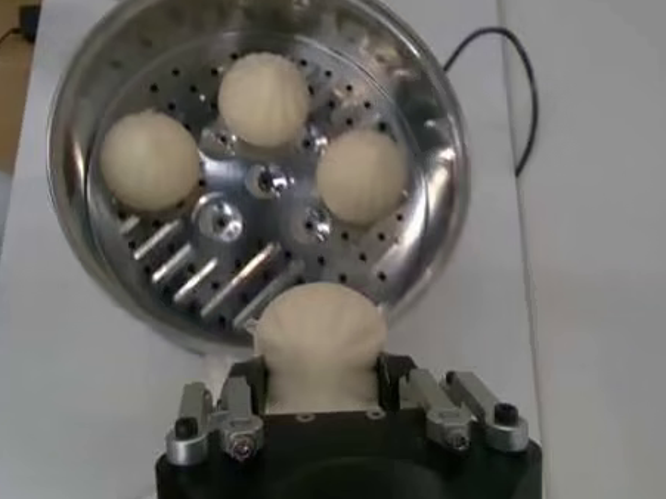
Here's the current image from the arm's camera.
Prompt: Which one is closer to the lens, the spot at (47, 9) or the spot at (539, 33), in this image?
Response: The spot at (47, 9) sits closer.

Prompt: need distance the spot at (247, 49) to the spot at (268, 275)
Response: I'd say 20.3cm.

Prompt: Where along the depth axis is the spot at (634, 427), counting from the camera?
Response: The depth is 58.5cm.

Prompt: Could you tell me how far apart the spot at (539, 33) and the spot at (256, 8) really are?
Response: I'd say 45.8cm.

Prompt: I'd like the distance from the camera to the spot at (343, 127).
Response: Depth: 43.0cm.

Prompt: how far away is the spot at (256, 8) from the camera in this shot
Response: The camera is 40.3cm from the spot at (256, 8).

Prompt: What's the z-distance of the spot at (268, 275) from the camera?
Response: Estimated at 39.0cm.

